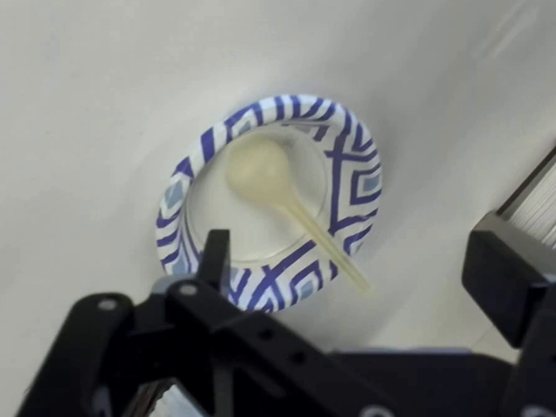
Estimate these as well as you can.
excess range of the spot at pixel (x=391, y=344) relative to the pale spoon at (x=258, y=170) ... 19 cm.
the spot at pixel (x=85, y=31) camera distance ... 22 cm.
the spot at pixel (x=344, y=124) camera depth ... 26 cm.
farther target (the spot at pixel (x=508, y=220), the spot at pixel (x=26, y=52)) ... The spot at pixel (x=508, y=220).
